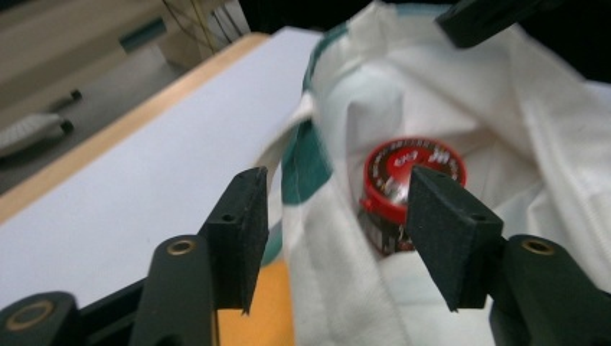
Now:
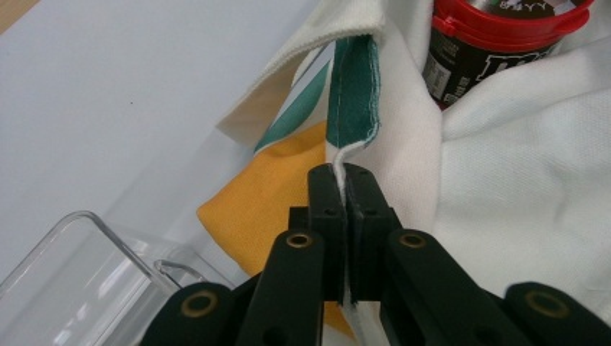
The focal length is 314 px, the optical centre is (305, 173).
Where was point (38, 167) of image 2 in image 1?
[63, 290]
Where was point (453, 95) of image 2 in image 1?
[388, 249]
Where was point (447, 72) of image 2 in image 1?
[380, 232]
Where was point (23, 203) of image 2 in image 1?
hidden
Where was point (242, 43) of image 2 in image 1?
hidden
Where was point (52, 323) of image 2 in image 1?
out of view
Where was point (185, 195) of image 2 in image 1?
hidden
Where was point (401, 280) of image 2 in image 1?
on the gripper
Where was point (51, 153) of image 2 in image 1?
[76, 278]
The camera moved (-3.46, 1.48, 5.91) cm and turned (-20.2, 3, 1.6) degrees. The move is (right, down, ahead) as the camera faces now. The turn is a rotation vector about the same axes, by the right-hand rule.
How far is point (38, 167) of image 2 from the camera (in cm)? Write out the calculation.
Same point in image 1: (63, 290)
Lens distortion: small
With the camera's turn undone = (63, 290) rotated by (20.2, -3, -1.6) degrees = (55, 183)
Disparity in x = 55 − 38 = 17 px
Pixels from centre = 55 − 305 = -250 px
Depth = (focal length × move right − pixels from centre × move ahead) / disparity = (314 × (-3.46) − (-250) × 5.91) / 17 = (-1086.44 − (-1477.5)) / 17 = 391.06 / 17 = 23.0 cm
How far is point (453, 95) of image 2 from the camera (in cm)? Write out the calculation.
Same point in image 1: (388, 249)
Lens distortion: small
With the camera's turn undone = (388, 249) rotated by (20.2, -3, -1.6) degrees = (369, 134)
Disparity in x = 369 − 453 = -84 px
Pixels from centre = 369 − 305 = 64 px
Depth = (focal length × move right − pixels from centre × move ahead) / disparity = (314 × (-3.46) − 64 × 5.91) / (-84) = (-1086.44 − 378.24) / (-84) = -1464.68 / (-84) = 17.4 cm
